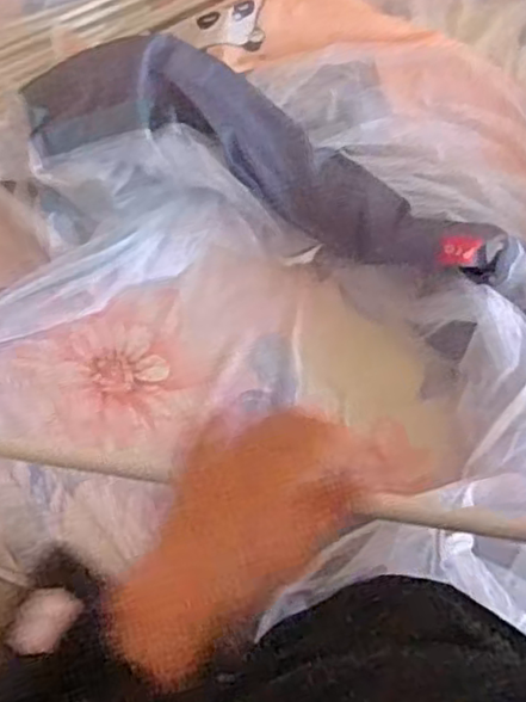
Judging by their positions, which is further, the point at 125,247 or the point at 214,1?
the point at 214,1

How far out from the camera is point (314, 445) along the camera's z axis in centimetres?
49.8

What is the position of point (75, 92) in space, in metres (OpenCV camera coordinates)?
(-0.249, -0.343, 1.000)

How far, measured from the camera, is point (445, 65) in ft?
3.756

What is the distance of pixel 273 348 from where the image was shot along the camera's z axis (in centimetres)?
100.9

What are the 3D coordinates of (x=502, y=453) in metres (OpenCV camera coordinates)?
(0.283, 0.120, 0.947)

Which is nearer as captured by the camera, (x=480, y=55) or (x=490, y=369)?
(x=490, y=369)

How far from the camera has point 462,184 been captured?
1.036m

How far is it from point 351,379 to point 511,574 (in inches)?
11.36

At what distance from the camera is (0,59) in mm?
1061

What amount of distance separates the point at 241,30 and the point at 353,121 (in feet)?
0.689

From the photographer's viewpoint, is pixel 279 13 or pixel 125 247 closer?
pixel 125 247

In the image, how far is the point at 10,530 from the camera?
0.904 meters

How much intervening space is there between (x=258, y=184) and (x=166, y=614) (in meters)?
0.725

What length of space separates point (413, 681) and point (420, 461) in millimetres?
528

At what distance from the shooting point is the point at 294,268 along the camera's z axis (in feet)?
3.444

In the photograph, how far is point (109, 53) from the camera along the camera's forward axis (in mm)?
999

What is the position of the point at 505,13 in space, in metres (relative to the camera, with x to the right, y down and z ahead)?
(0.381, -0.530, 1.212)

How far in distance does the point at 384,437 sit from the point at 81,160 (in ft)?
1.749

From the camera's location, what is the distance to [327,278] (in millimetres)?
1055

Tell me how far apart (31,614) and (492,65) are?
1.110 meters
